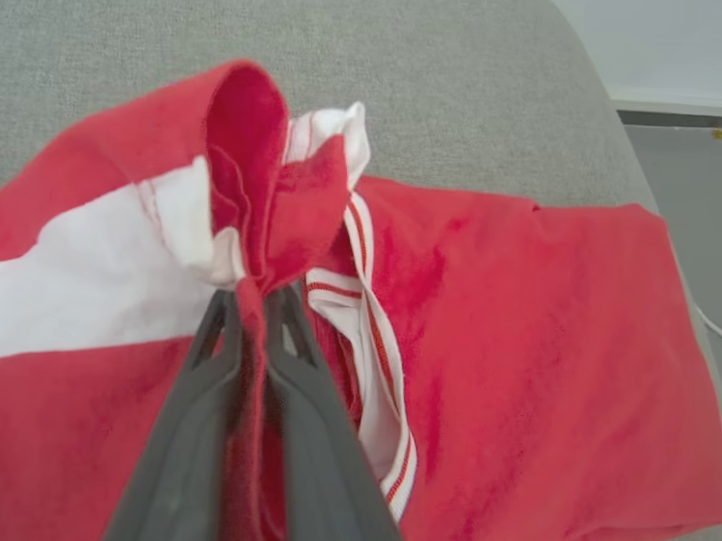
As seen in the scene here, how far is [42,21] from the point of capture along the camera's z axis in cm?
21.8

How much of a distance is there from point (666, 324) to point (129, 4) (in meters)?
0.32

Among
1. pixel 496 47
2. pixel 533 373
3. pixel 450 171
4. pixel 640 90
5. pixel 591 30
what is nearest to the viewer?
pixel 533 373

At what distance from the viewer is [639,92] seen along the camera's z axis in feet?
2.47

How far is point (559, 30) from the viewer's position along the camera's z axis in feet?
1.23

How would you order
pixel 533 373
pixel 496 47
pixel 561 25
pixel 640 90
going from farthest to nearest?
pixel 640 90 → pixel 561 25 → pixel 496 47 → pixel 533 373

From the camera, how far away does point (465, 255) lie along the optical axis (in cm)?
20.4

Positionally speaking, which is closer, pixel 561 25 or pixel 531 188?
pixel 531 188

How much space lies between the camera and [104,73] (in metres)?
0.22

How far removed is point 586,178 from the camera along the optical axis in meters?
0.30

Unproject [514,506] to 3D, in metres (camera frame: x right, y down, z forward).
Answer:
(0.057, 0.089, 0.186)

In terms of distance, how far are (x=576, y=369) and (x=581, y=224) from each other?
0.229 feet

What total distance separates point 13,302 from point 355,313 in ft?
0.44

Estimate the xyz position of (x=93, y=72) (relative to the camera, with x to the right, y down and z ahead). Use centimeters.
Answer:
(-13.1, -9.9, 21.5)

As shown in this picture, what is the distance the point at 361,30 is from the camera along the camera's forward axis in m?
0.29

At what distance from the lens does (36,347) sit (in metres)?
0.16

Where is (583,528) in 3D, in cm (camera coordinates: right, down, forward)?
(8.7, 10.3, 19.9)

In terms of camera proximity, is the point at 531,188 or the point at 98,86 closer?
the point at 98,86

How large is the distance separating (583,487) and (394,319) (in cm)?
10.1

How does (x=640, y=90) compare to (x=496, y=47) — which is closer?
(x=496, y=47)

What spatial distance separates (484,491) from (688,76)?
77.2 cm

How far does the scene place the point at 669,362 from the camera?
0.769ft

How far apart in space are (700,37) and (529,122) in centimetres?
52.2
